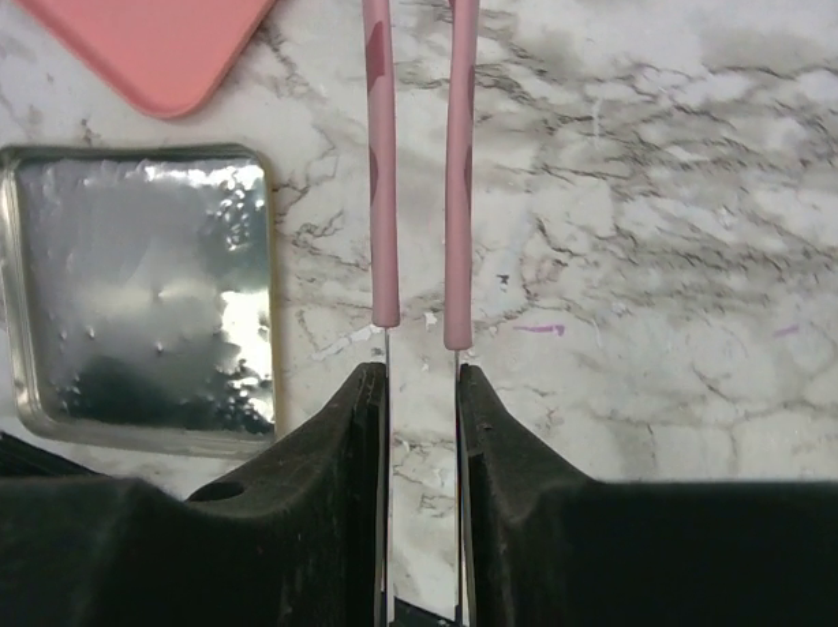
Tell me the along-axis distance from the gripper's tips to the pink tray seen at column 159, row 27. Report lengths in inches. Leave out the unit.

9.8

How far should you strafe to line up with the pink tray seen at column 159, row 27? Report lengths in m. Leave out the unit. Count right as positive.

-0.155

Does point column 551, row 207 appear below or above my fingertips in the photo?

above

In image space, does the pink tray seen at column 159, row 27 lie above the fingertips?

yes

